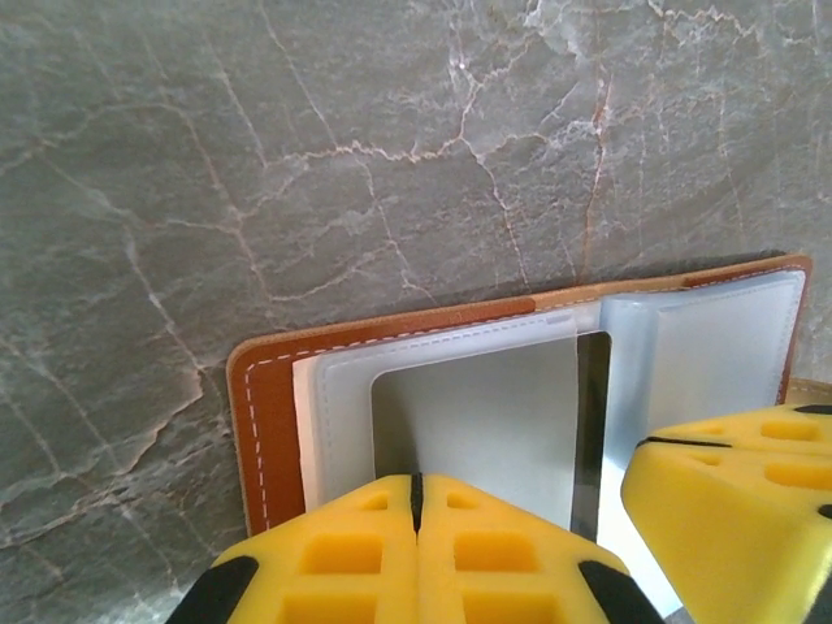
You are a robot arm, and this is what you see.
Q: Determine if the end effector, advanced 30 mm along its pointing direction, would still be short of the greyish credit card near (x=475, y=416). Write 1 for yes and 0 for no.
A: 0
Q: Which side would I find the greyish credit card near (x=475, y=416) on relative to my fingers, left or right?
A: right
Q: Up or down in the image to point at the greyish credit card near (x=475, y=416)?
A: up
